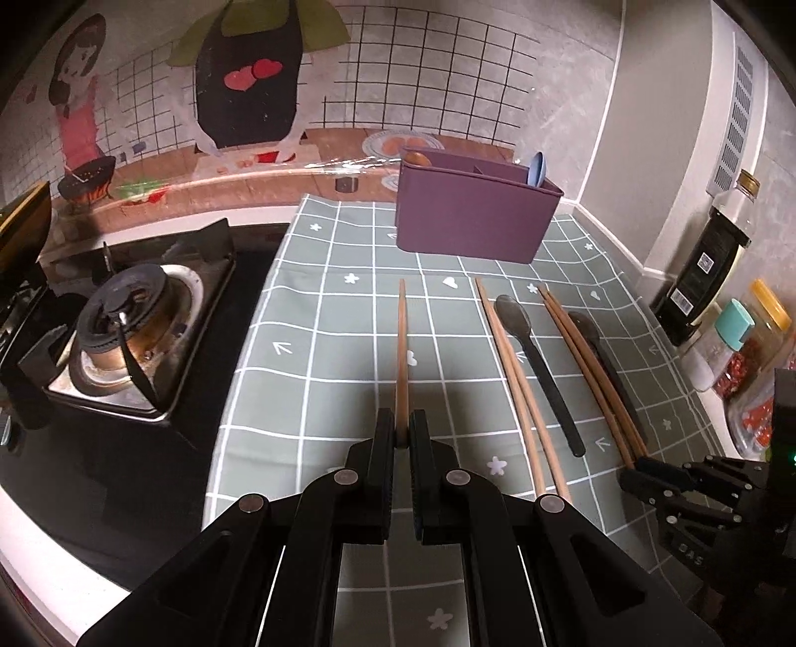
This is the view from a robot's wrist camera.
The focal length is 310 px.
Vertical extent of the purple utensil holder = 10.3cm.
